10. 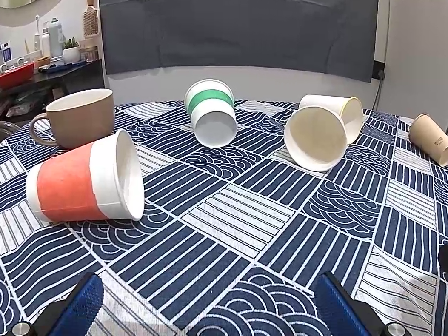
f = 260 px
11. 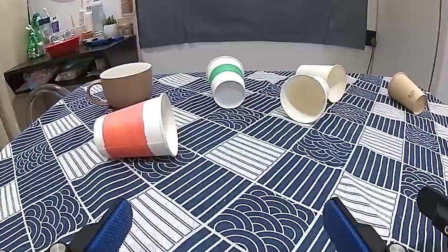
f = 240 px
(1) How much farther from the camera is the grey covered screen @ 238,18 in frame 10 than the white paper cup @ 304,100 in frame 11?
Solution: 462 millimeters
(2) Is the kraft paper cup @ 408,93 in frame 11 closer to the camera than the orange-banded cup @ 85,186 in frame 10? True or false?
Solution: false
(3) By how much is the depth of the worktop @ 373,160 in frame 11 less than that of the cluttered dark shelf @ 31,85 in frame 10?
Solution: 410 millimeters
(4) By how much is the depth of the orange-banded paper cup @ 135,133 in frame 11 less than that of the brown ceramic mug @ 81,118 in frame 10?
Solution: 51 millimeters
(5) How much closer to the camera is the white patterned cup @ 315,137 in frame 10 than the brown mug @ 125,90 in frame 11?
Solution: 98 millimeters
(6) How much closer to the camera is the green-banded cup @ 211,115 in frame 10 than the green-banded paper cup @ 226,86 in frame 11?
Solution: 79 millimeters
